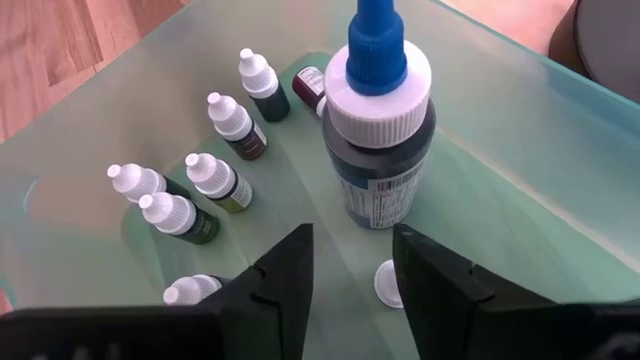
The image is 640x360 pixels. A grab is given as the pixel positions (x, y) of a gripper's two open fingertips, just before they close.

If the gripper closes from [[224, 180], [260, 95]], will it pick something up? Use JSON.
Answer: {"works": false, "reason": "blocked"}

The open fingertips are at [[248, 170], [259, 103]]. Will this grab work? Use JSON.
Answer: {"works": false, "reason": "blocked"}

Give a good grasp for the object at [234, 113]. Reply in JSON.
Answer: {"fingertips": [[209, 136], [277, 133]]}

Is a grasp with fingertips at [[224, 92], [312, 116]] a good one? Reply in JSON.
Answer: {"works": true}

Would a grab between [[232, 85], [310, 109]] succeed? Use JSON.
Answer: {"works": true}

